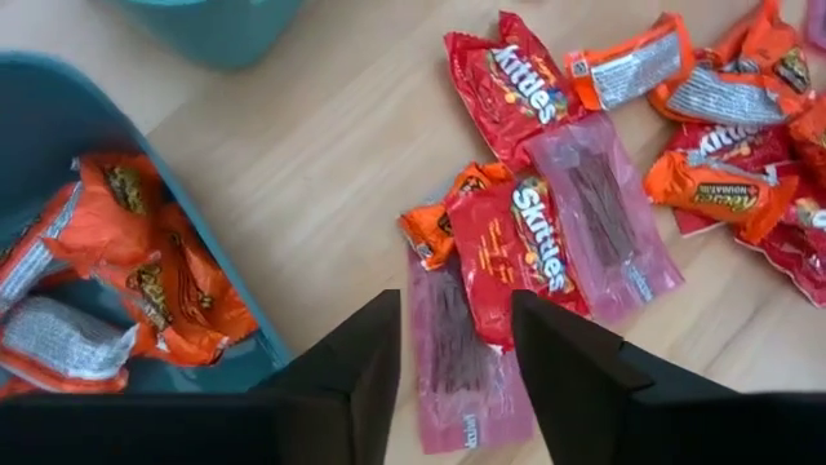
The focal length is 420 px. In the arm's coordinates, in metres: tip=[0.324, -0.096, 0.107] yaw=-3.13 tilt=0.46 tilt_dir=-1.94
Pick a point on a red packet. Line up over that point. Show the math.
Red packet: pixel (524, 246)
Spot straight below the gripper: (397, 288)
Error right in the image: about 0.063 m
Error up in the image: about 0.022 m
Image right, in the arm's axes = (cos(yaw), sin(yaw)) = (cos(-3.13), sin(-3.13)) = (-1.000, -0.012)
Image up, in the arm's axes = (-sin(yaw), cos(yaw)) = (0.012, -1.000)
Move = error right * image right + error up * image up = 0.063 * (-1.000, -0.012) + 0.022 * (0.012, -1.000) = (-0.063, -0.023) m
New position = tip + move = (0.324, -0.096) + (-0.063, -0.023) = (0.261, -0.119) m
Distance to move = sqrt((-0.063)^2 + (-0.023)^2) = 0.067 m
Lined up already (within 0.02 m)? 0.067 >= 0.02, so no
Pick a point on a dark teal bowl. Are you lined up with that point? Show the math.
Dark teal bowl: pixel (52, 154)
Spot straight below the gripper: (397, 288)
Error right in the image: about -0.152 m
Error up in the image: about 0.059 m
Image right, in the arm's axes = (cos(yaw), sin(yaw)) = (cos(-3.13), sin(-3.13)) = (-1.000, -0.012)
Image up, in the arm's axes = (-sin(yaw), cos(yaw)) = (0.012, -1.000)
Move = error right * image right + error up * image up = -0.152 * (-1.000, -0.012) + 0.059 * (0.012, -1.000) = (0.153, -0.057) m
New position = tip + move = (0.324, -0.096) + (0.153, -0.057) = (0.477, -0.153) m
Distance to move = sqrt(0.153^2 + (-0.057)^2) = 0.163 m
Lined up (within 0.02 m)? 0.163 >= 0.02, so no
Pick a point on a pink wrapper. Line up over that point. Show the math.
Pink wrapper: pixel (451, 349)
Spot straight below the gripper: (397, 288)
Error right in the image: about 0.027 m
Error up in the image: about -0.031 m
Image right, in the arm's axes = (cos(yaw), sin(yaw)) = (cos(-3.13), sin(-3.13)) = (-1.000, -0.012)
Image up, in the arm's axes = (-sin(yaw), cos(yaw)) = (0.012, -1.000)
Move = error right * image right + error up * image up = 0.027 * (-1.000, -0.012) + (-0.031) * (0.012, -1.000) = (-0.027, 0.031) m
New position = tip + move = (0.324, -0.096) + (-0.027, 0.031) = (0.297, -0.065) m
Distance to move = sqrt((-0.027)^2 + 0.031^2) = 0.041 m
Lined up already (within 0.02 m)? 0.041 >= 0.02, so no
